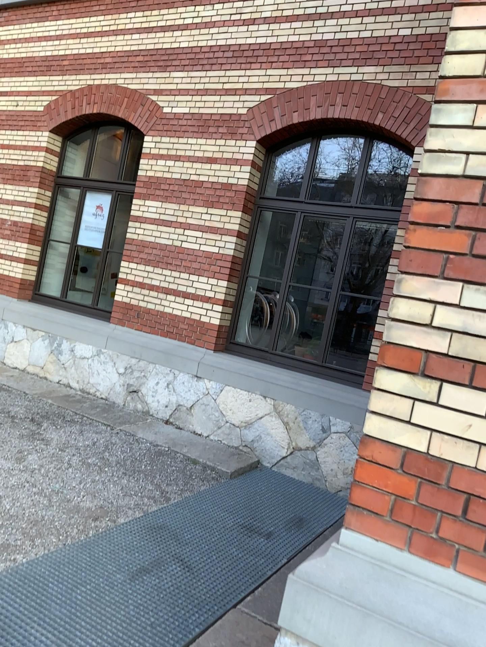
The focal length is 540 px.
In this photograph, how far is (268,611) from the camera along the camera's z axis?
282cm

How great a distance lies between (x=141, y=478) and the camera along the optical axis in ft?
14.4

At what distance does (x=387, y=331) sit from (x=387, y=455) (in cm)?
36

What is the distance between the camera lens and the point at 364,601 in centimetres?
146

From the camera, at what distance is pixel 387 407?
156cm

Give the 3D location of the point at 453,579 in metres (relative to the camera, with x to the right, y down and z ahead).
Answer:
(0.56, 0.70, 1.44)

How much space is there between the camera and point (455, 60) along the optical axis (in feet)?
5.09

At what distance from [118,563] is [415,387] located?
2.29 metres

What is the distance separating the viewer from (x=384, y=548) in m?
1.53

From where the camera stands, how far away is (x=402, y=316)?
5.08 feet

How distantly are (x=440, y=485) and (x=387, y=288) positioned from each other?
0.57 meters

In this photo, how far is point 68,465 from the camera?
4328 millimetres

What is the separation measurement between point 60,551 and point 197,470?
184cm

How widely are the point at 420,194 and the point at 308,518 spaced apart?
3.33m

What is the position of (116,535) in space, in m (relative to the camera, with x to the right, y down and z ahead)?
(-0.79, 1.38, 3.38)

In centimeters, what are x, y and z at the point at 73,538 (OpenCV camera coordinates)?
(-102, 134, 325)

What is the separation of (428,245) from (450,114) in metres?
0.38

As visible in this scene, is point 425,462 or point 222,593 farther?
point 222,593

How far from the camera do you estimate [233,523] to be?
3920 mm
